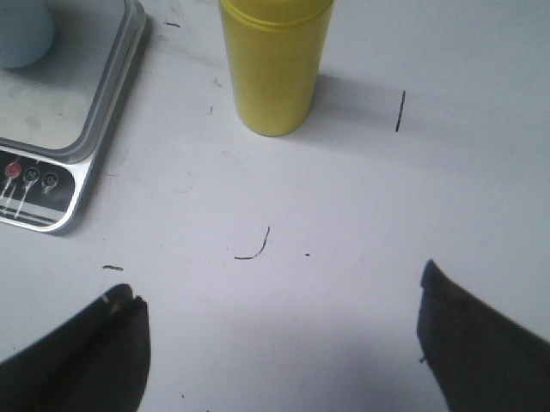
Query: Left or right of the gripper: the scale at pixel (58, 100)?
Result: left
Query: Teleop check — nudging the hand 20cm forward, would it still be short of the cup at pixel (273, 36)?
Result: no
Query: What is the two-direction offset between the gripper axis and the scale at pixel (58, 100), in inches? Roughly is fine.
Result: 6 left / 1 up
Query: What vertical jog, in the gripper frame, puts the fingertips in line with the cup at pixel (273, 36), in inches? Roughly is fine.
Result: 3 up
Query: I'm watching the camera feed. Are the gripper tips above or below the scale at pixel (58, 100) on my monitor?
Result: below
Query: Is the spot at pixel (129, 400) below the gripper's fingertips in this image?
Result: yes
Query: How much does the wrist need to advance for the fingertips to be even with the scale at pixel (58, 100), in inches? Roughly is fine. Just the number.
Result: 9
